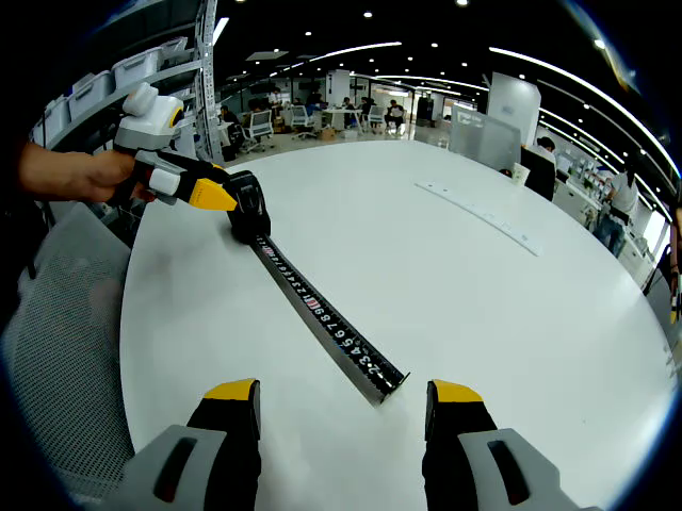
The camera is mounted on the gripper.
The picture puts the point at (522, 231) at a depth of 0.343 meters.
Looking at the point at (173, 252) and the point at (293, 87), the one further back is the point at (293, 87).
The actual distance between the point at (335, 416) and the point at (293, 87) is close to 6.489 meters.
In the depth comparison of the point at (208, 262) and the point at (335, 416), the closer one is the point at (335, 416).
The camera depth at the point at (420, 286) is 0.229 meters.
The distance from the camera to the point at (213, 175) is 0.254 meters.
